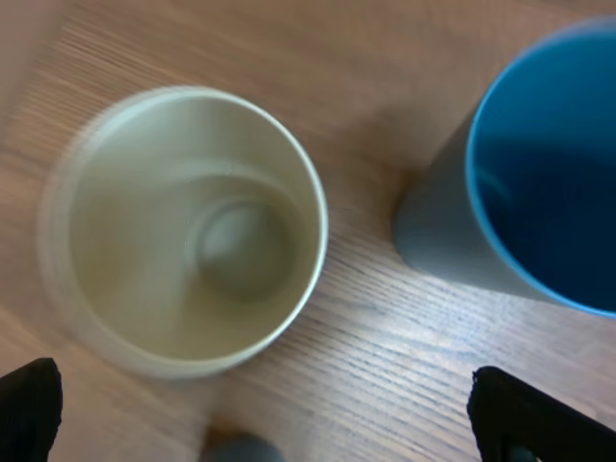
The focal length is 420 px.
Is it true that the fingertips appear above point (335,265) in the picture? No.
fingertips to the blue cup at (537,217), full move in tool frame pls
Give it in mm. The gripper should go 148 mm to the right, 21 mm down and 138 mm forward.
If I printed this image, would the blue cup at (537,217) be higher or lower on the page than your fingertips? In the image, the blue cup at (537,217) appears higher than the fingertips.
